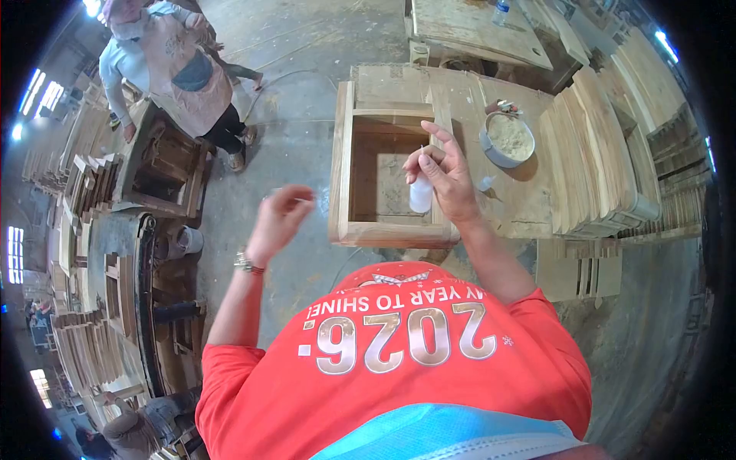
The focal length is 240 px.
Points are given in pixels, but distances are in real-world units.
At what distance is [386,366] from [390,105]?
0.603 metres

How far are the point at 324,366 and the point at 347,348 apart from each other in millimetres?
31

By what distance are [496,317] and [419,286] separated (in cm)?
10.6

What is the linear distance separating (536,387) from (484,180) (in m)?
0.590

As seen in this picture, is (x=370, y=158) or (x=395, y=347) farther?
(x=370, y=158)

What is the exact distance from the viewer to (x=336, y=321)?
252 mm

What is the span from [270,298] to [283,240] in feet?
4.014

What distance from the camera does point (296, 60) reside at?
1.602 metres

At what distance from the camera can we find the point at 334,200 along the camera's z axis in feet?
1.762

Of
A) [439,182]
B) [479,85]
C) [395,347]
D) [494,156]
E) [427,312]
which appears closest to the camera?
[395,347]

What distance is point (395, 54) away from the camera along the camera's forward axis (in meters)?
1.579

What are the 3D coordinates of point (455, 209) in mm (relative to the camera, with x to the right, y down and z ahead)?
(127, -31, 298)

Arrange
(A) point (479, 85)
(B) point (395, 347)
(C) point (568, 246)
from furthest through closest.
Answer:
1. (C) point (568, 246)
2. (A) point (479, 85)
3. (B) point (395, 347)

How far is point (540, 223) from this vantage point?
619mm

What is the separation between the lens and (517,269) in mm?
310

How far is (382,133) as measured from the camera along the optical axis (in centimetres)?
67.0

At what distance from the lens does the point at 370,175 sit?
67.3 cm

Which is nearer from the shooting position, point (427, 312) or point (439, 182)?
point (427, 312)

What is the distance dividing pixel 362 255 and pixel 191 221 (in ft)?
4.339

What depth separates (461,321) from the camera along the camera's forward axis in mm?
229

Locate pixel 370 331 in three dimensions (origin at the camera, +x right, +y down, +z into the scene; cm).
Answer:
(1.1, 10.7, 24.1)

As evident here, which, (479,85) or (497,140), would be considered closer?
(497,140)

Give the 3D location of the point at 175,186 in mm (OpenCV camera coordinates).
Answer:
(-1286, -320, 1240)
